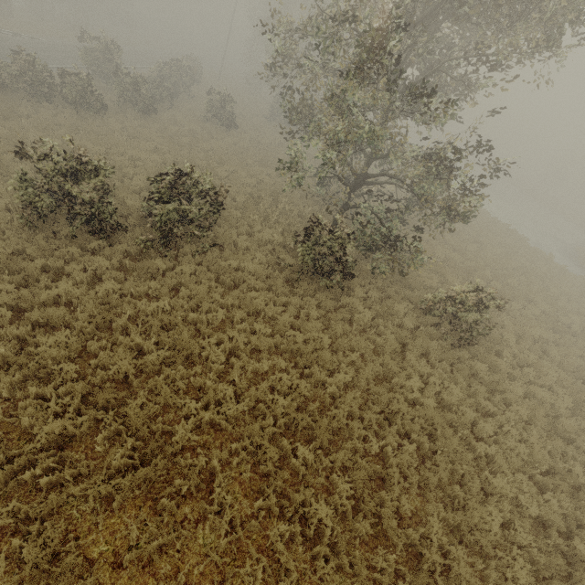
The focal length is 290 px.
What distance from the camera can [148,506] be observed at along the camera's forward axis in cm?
534

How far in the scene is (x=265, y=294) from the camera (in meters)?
10.2

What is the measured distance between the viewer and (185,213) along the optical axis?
33.5 ft

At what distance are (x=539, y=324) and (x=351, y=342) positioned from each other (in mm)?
11493

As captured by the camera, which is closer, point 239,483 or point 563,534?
point 239,483

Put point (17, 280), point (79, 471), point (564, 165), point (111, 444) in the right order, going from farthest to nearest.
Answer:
1. point (564, 165)
2. point (17, 280)
3. point (111, 444)
4. point (79, 471)

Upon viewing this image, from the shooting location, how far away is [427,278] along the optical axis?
48.9 ft

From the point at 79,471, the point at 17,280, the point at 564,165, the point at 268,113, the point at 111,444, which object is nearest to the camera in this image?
the point at 79,471

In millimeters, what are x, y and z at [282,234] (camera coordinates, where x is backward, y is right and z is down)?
(-14203, -466, -2818)

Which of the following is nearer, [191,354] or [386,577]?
[386,577]

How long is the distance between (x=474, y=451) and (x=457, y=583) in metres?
3.37

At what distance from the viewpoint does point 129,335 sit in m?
7.85

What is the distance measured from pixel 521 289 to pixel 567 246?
809 inches

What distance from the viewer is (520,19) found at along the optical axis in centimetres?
832

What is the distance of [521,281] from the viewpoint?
1781 cm

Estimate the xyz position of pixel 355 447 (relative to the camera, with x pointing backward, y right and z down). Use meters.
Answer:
(-7.30, 1.56, 3.87)

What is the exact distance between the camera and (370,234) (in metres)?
12.6

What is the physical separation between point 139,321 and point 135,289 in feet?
3.93

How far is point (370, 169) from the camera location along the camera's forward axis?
2773 centimetres

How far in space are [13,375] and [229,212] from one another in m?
10.6

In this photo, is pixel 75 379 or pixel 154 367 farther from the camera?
pixel 154 367
